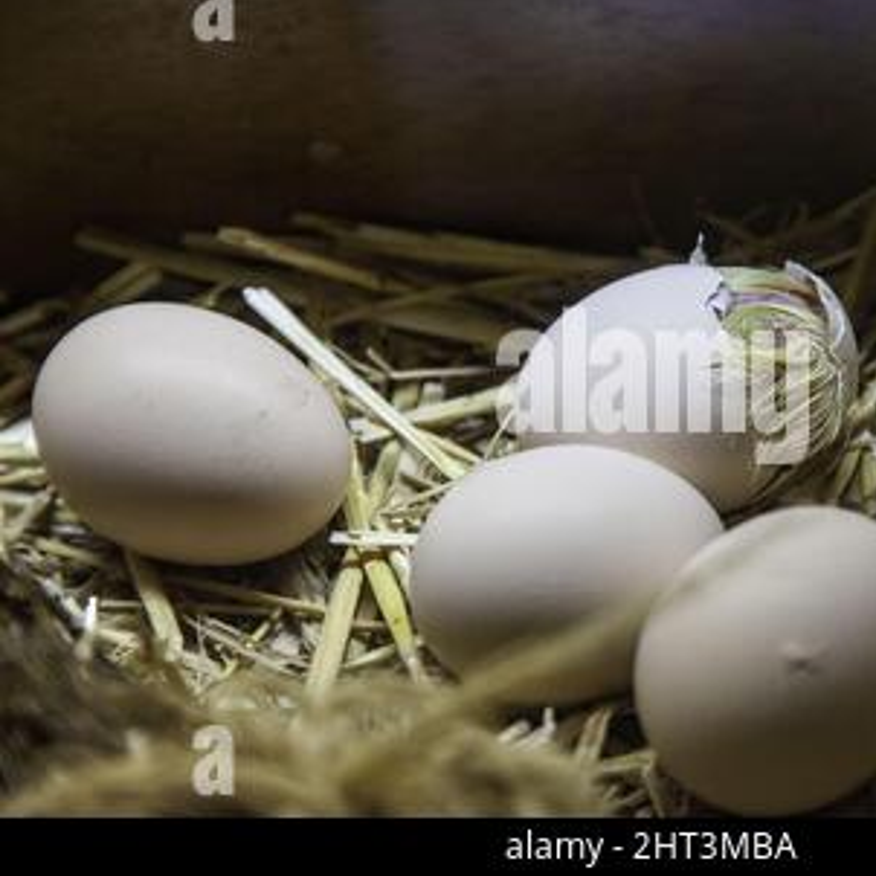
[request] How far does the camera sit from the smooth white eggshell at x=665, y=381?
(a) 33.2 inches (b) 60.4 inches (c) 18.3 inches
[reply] c
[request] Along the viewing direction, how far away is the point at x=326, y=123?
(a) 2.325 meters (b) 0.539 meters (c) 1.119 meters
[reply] b
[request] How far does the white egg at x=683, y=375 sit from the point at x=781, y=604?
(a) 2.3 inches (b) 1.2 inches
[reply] a
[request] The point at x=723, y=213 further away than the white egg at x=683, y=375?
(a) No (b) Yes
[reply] b
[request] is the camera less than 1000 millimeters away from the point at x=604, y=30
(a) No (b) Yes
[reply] b
